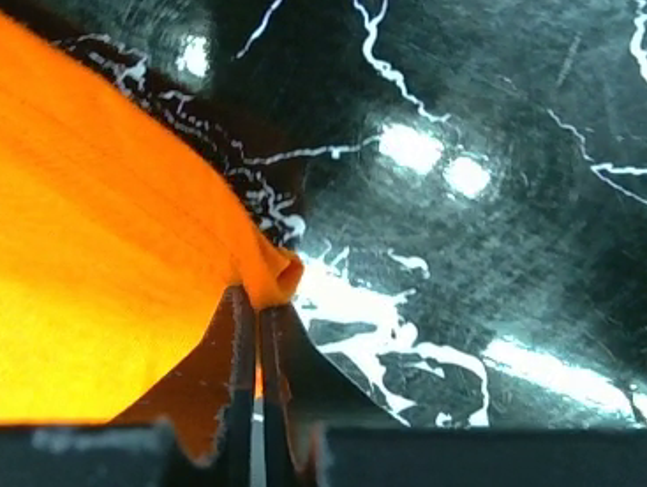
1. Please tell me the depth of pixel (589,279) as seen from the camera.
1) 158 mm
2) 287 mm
1)
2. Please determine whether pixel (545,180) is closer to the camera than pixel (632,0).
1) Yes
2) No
2)
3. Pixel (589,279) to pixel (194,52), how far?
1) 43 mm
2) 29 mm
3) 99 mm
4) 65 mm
3)
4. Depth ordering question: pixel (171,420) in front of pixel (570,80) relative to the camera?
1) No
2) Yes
2)
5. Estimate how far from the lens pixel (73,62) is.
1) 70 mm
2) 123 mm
2)
